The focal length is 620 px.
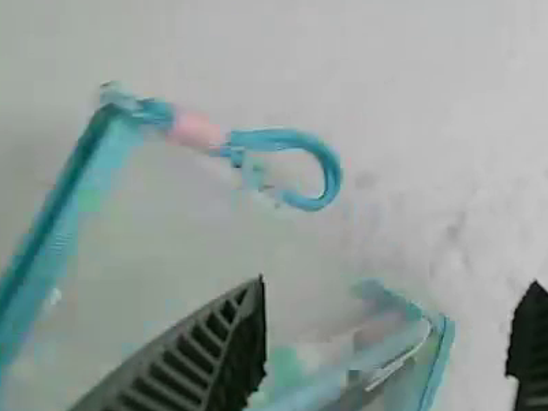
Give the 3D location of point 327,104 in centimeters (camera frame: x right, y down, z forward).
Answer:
(3.4, -6.5, 39.5)

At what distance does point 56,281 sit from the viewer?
33.3 centimetres

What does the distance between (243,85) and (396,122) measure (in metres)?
0.102

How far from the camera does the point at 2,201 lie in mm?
354

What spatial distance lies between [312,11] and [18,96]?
20.2cm

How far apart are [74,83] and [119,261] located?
12.5cm

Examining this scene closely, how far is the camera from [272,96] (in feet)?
1.296

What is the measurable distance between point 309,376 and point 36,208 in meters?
0.177

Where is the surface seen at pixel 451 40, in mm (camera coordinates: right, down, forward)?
(125, -116, 425)

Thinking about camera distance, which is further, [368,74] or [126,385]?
[368,74]

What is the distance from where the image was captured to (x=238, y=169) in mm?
369

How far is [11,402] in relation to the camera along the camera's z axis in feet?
1.014

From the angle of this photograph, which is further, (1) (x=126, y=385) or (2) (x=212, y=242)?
(2) (x=212, y=242)

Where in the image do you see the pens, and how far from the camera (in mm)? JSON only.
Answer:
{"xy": [324, 380], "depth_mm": 322}

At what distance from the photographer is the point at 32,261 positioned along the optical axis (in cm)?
32.7

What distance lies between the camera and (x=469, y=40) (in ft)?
1.400

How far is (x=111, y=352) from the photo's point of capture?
0.320 metres

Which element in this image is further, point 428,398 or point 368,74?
point 368,74
